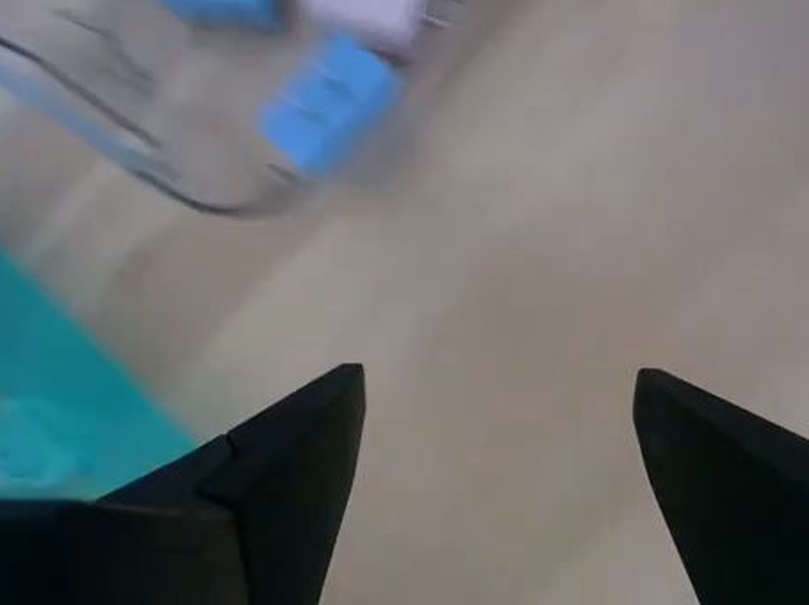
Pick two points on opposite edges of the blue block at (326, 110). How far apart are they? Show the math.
Real span ≈ 4.6 cm
Edge pixels: (285, 154), (377, 57)
Apparent span = √((377 − 285)² + (154 − 57)²) = 134 px
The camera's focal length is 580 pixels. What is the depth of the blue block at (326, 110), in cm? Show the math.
Depth = focal length × real span ÷ apparent span = 580 × 4.6 ÷ 134 = 19.9 cm
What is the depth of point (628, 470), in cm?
26.0
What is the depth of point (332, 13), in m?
0.23
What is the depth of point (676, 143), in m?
0.25
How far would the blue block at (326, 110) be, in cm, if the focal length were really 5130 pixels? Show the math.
Depth = focal length × real span ÷ apparent span = 5130 × 4.6 ÷ 134 = 176.1 cm
